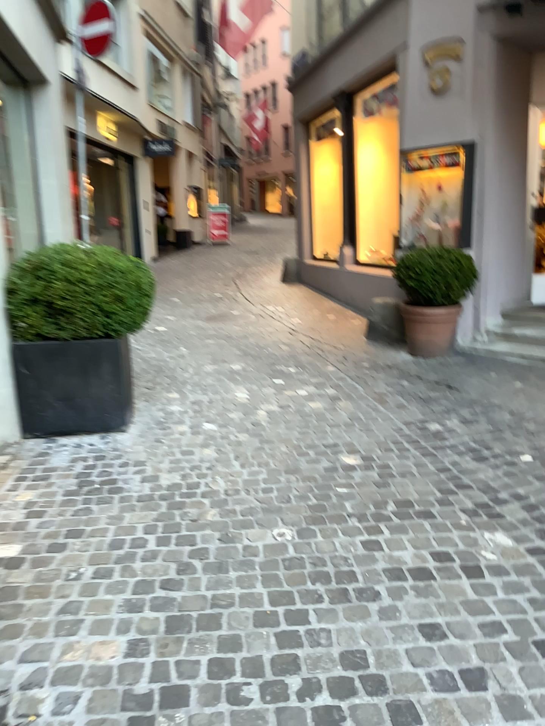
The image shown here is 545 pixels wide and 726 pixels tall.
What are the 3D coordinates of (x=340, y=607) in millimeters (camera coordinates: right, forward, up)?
(240, 2086, -872)

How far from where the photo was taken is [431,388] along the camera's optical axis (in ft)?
14.5

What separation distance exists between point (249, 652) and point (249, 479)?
1278 mm

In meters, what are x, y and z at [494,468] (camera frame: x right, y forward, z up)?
(1.18, 3.20, -0.60)

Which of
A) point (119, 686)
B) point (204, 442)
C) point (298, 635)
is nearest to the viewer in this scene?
point (119, 686)

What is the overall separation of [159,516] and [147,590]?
1.82 ft

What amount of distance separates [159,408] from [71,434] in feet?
2.03

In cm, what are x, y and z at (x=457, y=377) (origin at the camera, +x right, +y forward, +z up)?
(143, 465, -17)

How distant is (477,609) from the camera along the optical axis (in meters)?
2.06

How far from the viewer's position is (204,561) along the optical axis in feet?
7.70

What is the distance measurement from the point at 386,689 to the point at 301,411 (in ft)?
7.87

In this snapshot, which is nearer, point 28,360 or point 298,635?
point 298,635

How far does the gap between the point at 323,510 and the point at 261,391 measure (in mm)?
1706

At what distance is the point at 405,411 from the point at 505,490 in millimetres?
1137

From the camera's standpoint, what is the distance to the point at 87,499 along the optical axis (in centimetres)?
286

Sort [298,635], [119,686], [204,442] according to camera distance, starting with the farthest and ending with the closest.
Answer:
[204,442] > [298,635] > [119,686]

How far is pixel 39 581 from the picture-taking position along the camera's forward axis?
2.21 metres

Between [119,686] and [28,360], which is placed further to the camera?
[28,360]

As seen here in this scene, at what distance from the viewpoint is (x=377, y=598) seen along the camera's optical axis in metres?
2.14

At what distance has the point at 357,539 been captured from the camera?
2514 millimetres

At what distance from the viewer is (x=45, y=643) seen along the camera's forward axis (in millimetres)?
1889

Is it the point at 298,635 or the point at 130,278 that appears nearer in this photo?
the point at 298,635

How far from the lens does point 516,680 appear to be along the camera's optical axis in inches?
68.1
